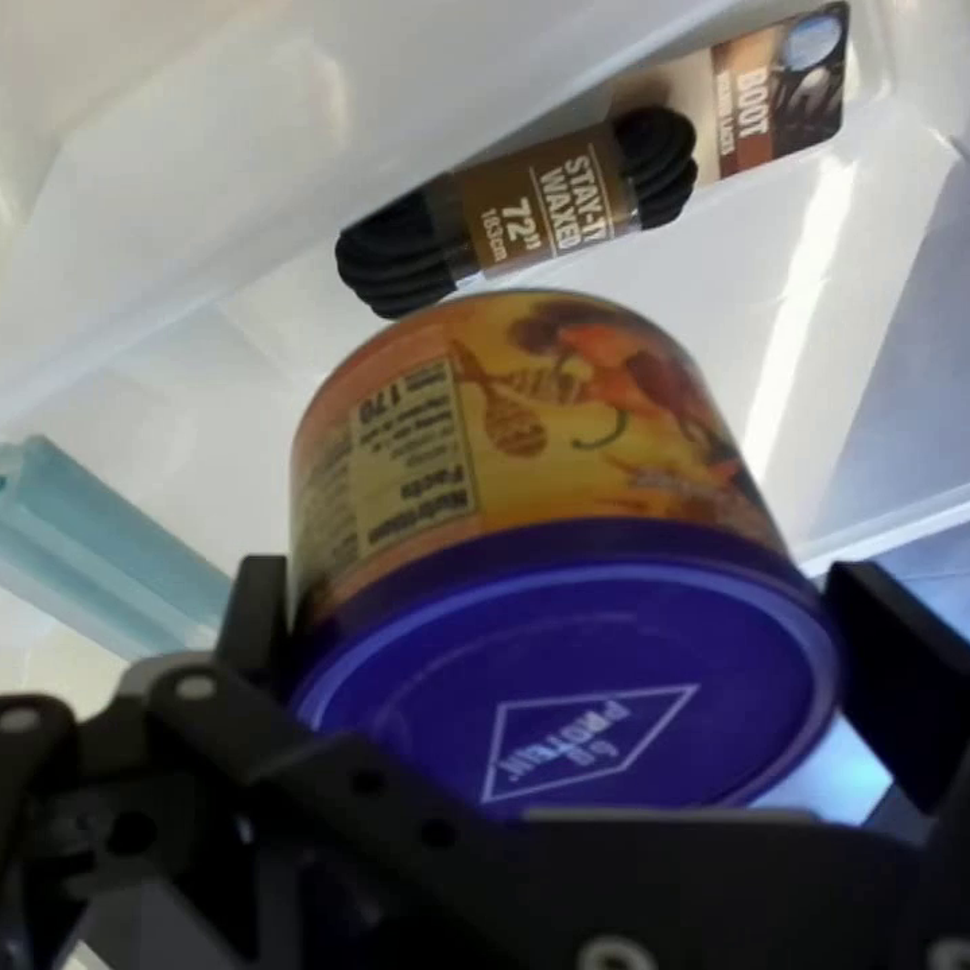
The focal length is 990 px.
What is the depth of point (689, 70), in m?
0.263
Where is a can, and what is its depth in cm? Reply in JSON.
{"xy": [563, 635], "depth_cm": 13.5}
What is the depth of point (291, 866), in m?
0.096
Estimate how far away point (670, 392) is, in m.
0.154
